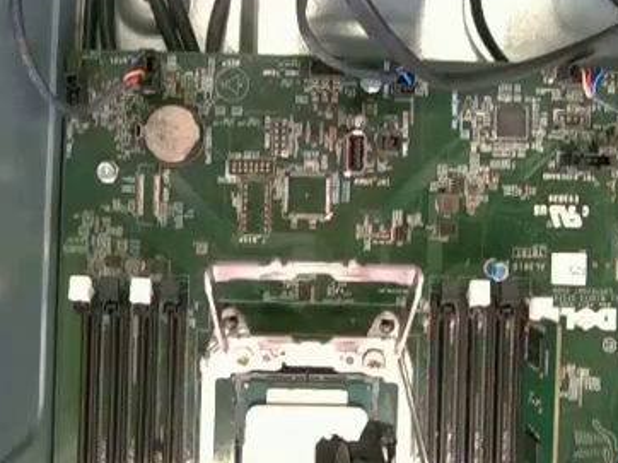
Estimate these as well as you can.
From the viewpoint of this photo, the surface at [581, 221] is 9.8 in away.
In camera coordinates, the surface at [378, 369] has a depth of 9.6 in.
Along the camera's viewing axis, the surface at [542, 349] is 9.0 in out.
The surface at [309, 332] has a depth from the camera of 9.8 in.
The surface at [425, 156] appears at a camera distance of 9.8 in.
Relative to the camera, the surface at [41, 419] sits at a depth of 9.5 in.
